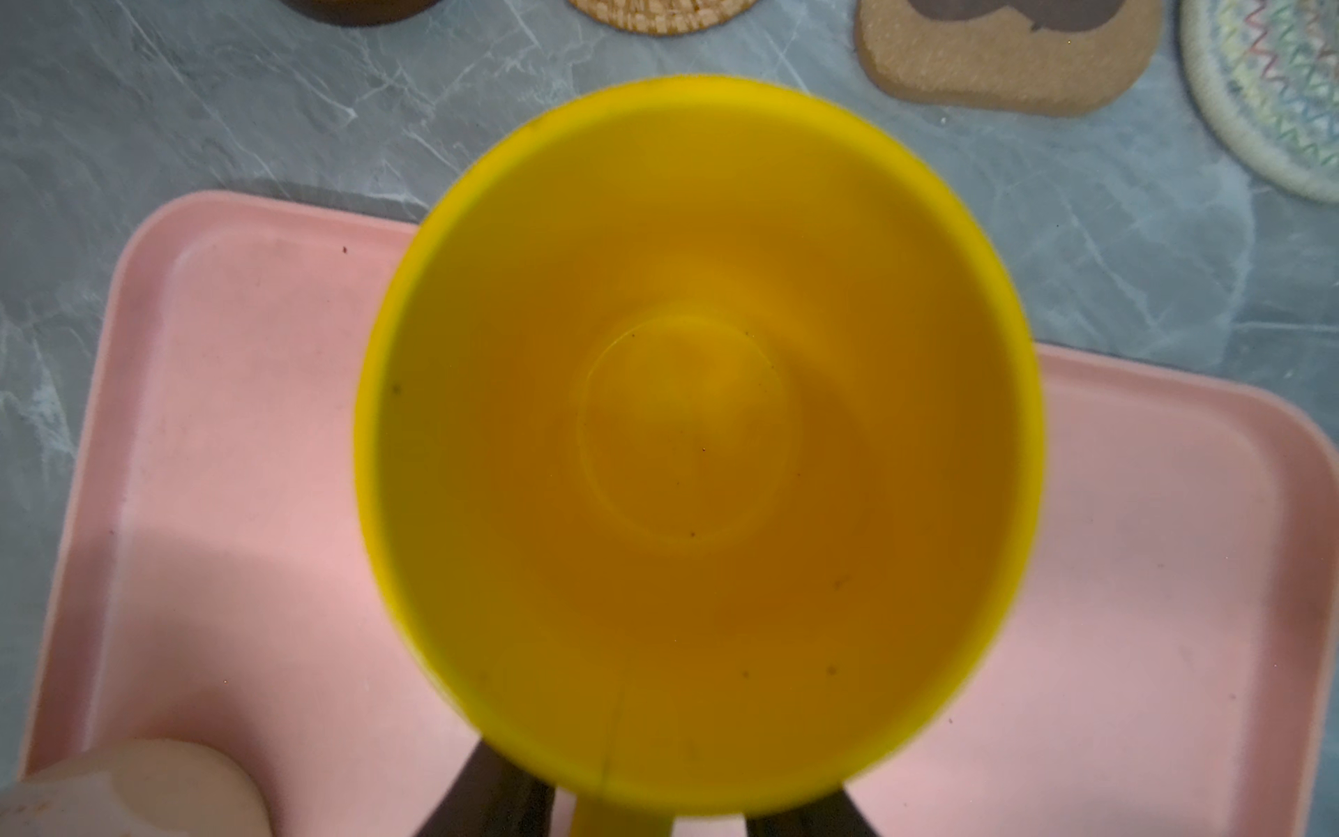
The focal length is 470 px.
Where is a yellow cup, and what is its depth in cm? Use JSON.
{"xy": [699, 434], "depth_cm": 14.2}
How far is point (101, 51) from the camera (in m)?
0.17
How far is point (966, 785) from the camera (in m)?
0.14
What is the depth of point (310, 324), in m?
0.16
